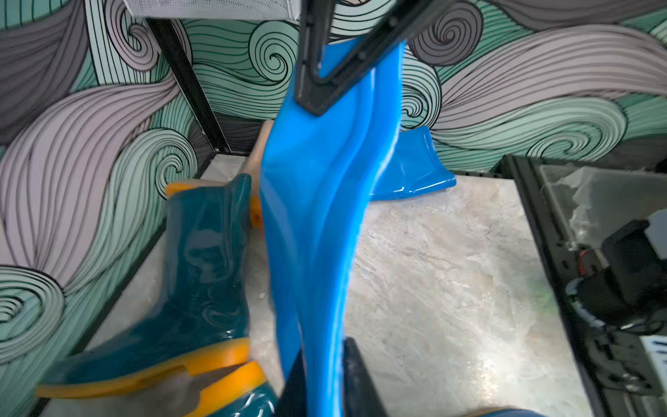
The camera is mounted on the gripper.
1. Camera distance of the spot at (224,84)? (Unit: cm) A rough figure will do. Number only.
54
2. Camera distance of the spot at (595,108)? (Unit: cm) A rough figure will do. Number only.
45
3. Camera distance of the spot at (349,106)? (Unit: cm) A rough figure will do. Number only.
10
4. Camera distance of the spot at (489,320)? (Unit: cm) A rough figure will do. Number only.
35
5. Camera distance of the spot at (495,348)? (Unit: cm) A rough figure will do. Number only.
33
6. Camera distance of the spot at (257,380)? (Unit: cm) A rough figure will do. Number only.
28
